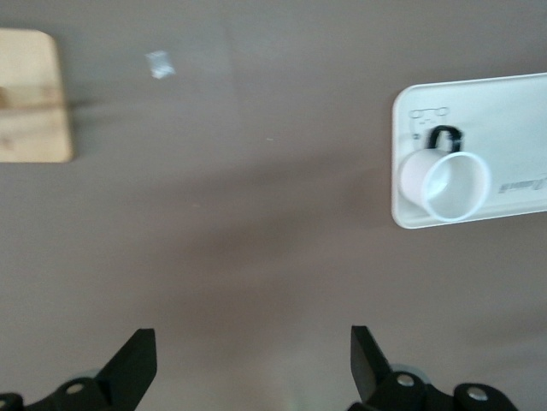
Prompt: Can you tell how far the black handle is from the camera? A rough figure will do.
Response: 48 centimetres

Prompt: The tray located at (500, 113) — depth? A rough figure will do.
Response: 51 centimetres

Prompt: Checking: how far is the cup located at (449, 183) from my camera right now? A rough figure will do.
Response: 52 centimetres

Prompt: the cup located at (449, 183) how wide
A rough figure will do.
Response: 11 centimetres

